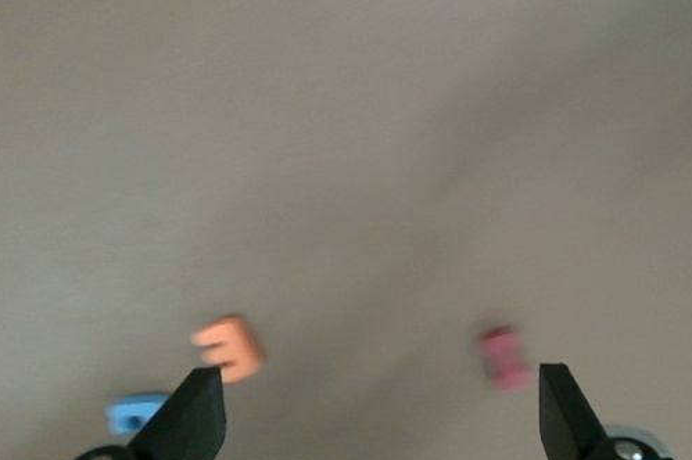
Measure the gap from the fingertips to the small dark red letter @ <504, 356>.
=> 5.3 in.
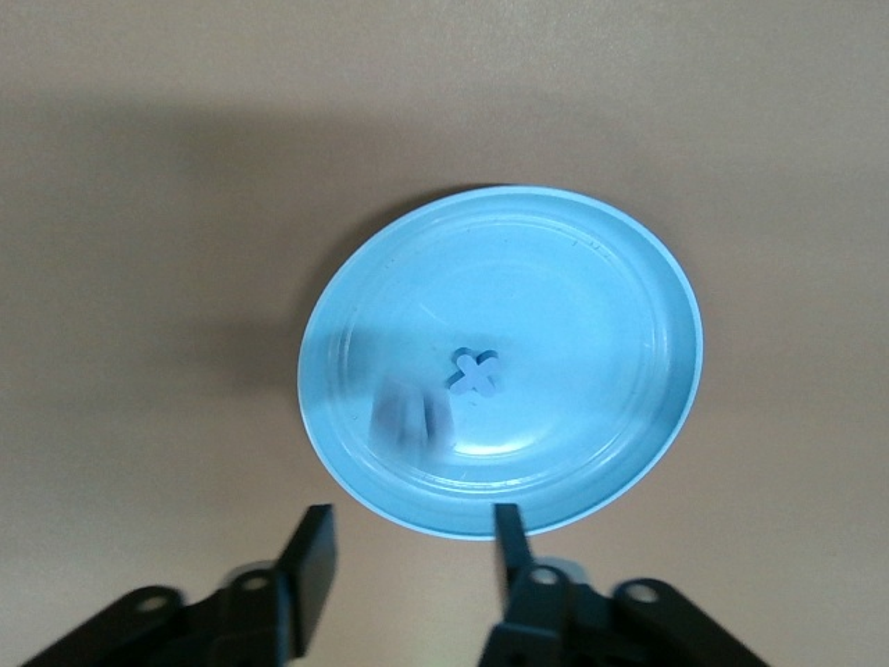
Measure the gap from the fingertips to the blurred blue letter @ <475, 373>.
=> 4.6 in.
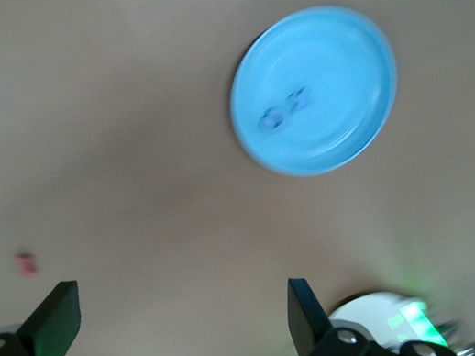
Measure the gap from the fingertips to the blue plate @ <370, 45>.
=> 14.6 in.
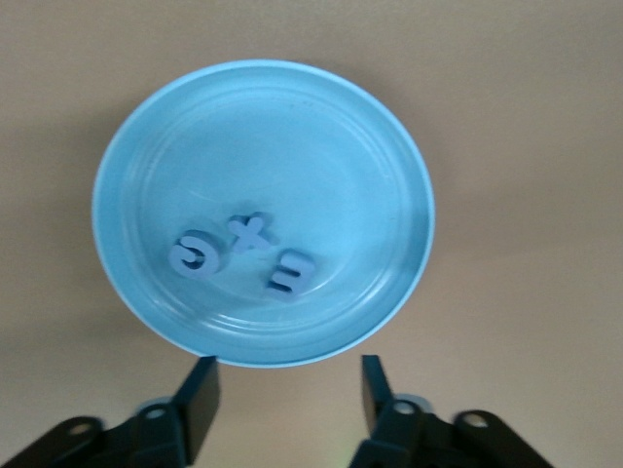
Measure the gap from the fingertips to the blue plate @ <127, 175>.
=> 5.4 in.
